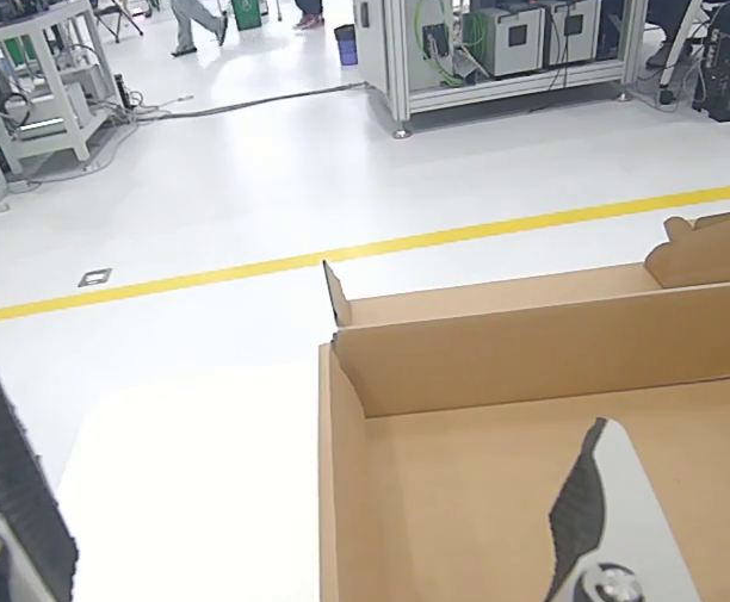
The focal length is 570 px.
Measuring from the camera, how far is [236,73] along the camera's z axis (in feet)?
15.36

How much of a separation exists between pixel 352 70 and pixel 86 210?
2248 millimetres

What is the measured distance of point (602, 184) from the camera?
2448mm

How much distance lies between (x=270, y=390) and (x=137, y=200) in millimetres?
2796

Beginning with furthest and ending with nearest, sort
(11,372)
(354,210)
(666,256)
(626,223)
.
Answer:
(354,210) > (626,223) > (11,372) > (666,256)

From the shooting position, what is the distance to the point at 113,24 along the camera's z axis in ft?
19.36

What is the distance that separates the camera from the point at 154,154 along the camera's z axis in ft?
11.53

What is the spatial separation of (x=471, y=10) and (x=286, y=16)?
335.0 cm

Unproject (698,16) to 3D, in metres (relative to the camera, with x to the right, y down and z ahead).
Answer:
(1.563, -1.334, 3.016)

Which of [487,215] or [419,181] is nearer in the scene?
[487,215]

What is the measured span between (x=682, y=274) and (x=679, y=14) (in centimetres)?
308.0

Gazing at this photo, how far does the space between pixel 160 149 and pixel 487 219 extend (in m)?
2.24

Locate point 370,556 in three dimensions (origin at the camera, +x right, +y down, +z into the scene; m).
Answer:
(0.004, 0.127, 0.274)

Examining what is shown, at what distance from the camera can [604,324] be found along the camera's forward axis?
384mm

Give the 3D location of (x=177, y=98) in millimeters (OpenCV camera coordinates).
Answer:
(-1402, -1516, 4358)

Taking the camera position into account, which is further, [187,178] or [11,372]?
[187,178]

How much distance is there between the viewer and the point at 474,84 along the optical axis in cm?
323.0

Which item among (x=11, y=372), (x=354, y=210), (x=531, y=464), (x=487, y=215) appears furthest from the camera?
(x=354, y=210)

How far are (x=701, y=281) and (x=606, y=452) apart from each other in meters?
0.47

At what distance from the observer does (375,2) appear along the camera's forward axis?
9.948ft

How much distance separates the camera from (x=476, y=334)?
1.260 ft

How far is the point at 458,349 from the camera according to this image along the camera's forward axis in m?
0.39

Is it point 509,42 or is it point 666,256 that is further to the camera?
point 509,42
